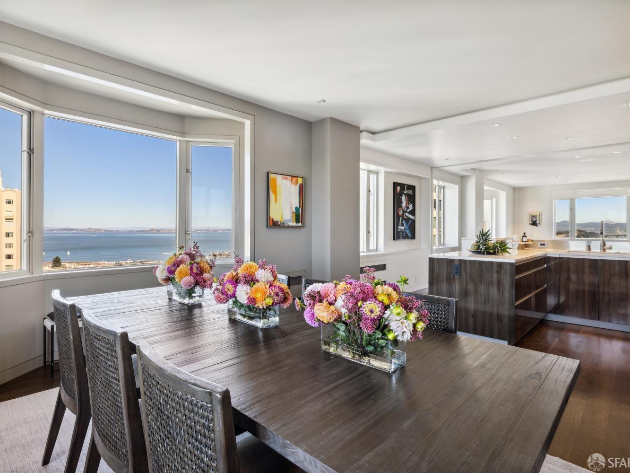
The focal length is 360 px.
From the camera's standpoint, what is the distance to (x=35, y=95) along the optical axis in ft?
10.2

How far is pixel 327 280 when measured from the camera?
4.42 meters

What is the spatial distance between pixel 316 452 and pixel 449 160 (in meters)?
6.55

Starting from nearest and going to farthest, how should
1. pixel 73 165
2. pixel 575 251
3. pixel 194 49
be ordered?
1. pixel 194 49
2. pixel 73 165
3. pixel 575 251

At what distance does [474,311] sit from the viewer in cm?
401

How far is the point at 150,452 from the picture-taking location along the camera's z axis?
3.39ft

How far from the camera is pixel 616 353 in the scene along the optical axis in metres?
3.60

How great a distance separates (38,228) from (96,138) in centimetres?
111

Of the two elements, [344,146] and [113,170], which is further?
[344,146]

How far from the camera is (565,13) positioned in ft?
7.56

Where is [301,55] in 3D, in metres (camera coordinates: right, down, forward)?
(-0.11, -1.43, 2.85)

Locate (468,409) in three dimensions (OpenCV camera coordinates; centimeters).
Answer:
(42, 48, 101)

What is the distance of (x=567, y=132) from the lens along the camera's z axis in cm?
468

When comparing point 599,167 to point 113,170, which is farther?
point 599,167

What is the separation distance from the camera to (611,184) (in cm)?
940

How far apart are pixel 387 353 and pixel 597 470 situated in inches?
61.3

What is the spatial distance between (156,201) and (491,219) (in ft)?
30.4

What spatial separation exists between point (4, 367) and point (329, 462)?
10.8 ft

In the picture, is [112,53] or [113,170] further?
[113,170]

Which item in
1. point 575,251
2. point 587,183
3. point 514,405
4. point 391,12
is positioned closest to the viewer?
point 514,405

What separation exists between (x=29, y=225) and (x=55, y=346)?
1.12 metres

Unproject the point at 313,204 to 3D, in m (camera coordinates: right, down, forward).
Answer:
(-0.03, -0.40, 4.54)

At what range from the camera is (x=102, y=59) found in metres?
2.84
